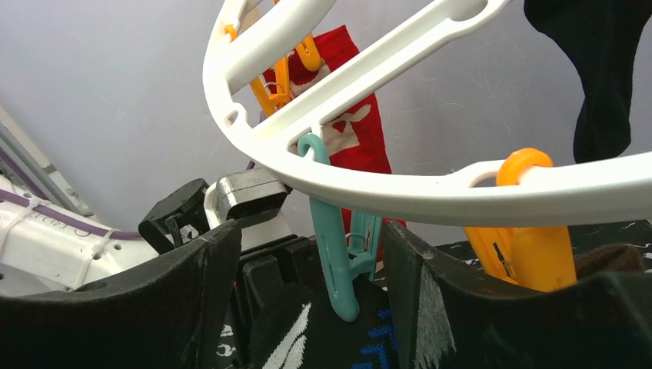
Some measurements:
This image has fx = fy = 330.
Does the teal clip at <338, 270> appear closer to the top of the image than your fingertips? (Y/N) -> N.
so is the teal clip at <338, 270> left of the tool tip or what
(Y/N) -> N.
